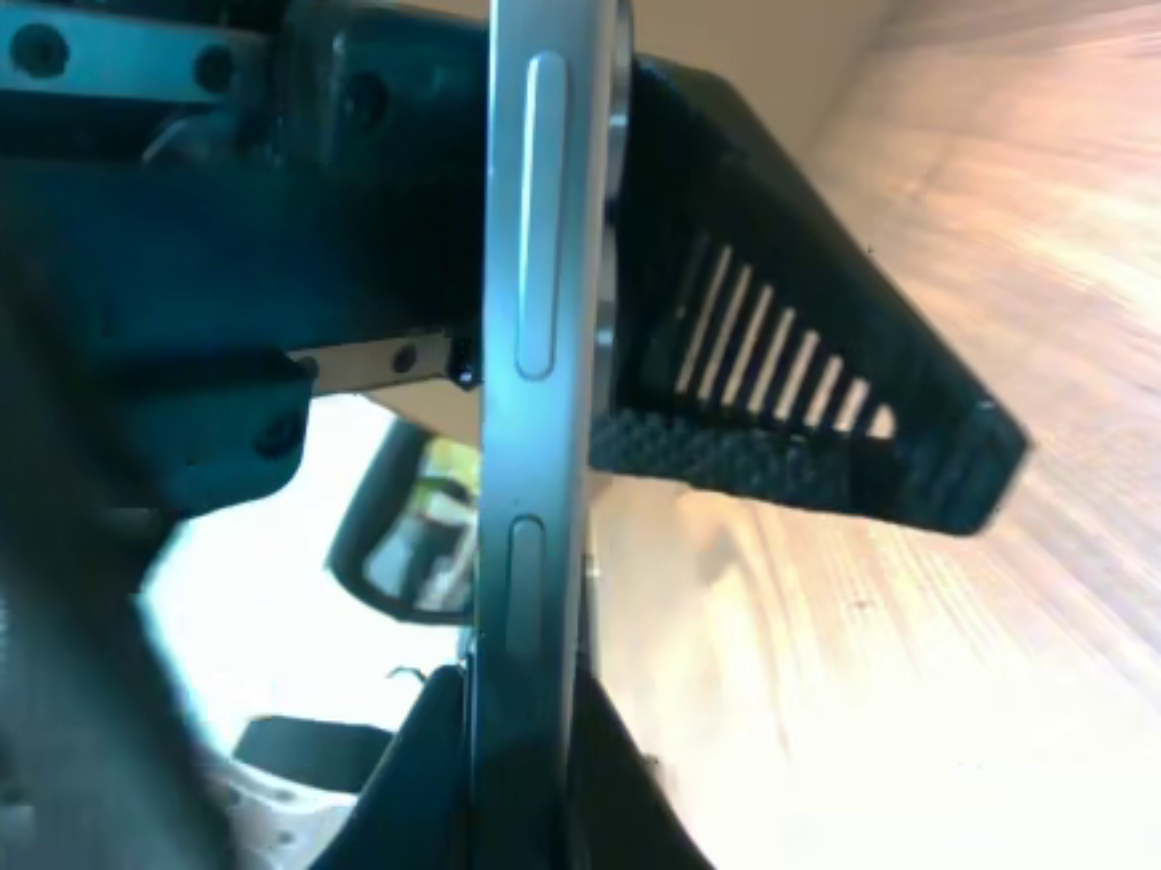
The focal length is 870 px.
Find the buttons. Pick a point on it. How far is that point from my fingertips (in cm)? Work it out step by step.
Where the fingertips would meet: at (517, 706), depth ≈ 9.5 cm
Buttons: at (541, 312), depth ≈ 6.2 cm
Ahead = object depth - fingertip depth = 6.2 - 9.5 = -3.3 cm
Right of the fingertips ≈ 0.2 cm
Down from the fingertips ≈ -4.0 cm
Total distance = sqrt(ahead^2 + right^2 + down^2) = sqrt((-3.3)^2 + 0.2^2 + (-4.0)^2) = 5.2 cm
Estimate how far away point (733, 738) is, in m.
0.455
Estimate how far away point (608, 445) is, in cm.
13.7
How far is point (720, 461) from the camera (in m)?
0.122
